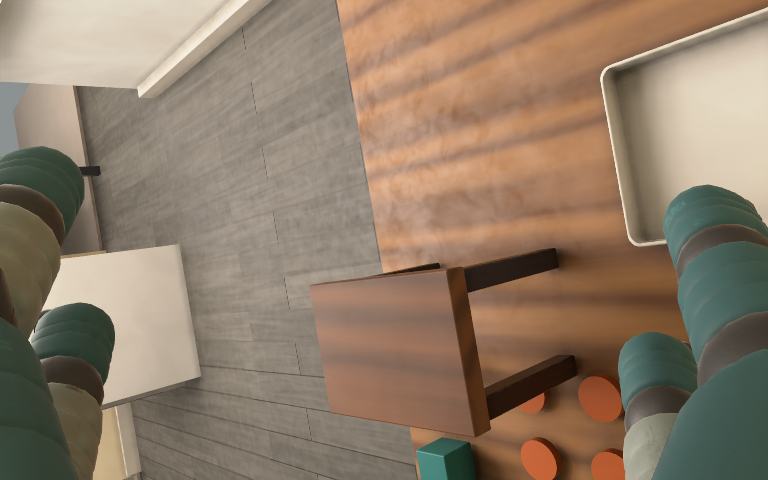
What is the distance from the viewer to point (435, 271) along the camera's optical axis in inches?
17.97

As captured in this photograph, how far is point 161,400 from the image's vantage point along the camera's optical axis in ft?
12.296

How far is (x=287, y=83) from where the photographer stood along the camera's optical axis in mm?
2294

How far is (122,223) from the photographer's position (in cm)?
390.0

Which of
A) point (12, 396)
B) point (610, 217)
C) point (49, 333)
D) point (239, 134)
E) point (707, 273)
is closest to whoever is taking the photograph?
point (12, 396)

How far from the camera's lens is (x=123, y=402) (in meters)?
2.996

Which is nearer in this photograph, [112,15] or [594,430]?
[594,430]

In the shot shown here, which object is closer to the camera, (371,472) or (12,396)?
(12,396)

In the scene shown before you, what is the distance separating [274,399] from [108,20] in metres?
1.748

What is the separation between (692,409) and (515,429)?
0.599m

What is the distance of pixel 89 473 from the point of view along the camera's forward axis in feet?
0.331

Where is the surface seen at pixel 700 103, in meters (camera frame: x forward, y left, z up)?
(0.451, -0.243, 0.105)

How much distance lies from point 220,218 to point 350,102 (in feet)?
3.699

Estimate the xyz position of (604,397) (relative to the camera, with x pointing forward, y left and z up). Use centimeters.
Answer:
(53.2, -20.0, -14.3)

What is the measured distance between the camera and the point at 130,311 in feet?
9.955

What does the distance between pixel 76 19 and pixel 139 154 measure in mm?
1295

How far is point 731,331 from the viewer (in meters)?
0.076

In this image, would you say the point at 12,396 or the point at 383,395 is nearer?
the point at 12,396

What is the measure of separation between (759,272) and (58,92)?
525.2 cm

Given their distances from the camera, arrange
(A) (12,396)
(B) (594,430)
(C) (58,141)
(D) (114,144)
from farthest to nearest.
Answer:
(C) (58,141)
(D) (114,144)
(B) (594,430)
(A) (12,396)

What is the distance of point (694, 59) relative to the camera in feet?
1.477

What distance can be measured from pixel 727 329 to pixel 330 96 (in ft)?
6.915

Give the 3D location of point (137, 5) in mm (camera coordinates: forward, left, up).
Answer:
(2283, 959, 912)
